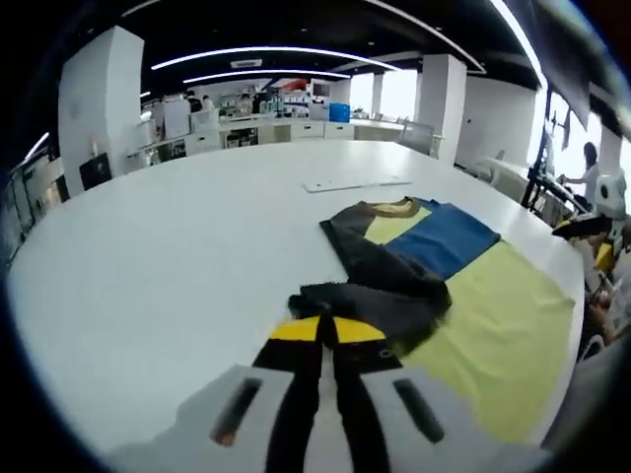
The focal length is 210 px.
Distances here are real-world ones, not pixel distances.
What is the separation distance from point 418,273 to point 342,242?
0.108m

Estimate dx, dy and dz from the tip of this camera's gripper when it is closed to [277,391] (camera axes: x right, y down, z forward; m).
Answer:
(-0.012, 0.000, -0.073)

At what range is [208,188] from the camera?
451mm

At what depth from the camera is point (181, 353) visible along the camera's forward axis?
5.48 inches

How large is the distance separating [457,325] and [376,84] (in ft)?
22.052

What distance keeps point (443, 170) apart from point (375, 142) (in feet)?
1.545

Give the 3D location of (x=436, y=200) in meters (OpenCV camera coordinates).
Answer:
(0.267, -0.079, 0.444)

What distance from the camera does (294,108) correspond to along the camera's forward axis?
16.160ft

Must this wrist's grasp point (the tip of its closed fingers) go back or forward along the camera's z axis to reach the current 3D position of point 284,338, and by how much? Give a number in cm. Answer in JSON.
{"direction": "back", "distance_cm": 3.5}

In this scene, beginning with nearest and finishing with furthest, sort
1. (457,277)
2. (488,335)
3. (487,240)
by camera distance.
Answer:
(488,335) → (457,277) → (487,240)

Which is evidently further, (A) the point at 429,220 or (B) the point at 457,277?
(A) the point at 429,220

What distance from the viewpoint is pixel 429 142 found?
2331 millimetres

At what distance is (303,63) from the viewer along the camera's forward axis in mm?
4779

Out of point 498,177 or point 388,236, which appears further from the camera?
point 498,177

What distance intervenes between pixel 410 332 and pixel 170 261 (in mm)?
316

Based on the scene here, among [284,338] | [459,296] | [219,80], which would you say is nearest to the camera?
[284,338]

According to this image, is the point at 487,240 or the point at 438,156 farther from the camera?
the point at 438,156

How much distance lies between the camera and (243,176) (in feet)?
1.697

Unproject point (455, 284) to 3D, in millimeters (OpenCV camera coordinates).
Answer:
(169, 66, 227)

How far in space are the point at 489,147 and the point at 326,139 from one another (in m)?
3.589

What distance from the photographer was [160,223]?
31.9 centimetres

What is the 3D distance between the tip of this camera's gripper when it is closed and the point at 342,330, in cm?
3.0

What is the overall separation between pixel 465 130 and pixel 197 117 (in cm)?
496.2

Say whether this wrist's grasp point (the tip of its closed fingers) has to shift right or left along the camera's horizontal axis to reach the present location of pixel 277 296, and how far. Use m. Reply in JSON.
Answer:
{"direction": "left", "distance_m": 0.048}

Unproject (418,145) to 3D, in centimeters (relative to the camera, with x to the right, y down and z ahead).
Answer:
(126.4, -118.8, 242.5)

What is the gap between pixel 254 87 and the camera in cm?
487.7

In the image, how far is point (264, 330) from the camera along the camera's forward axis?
6.94 inches
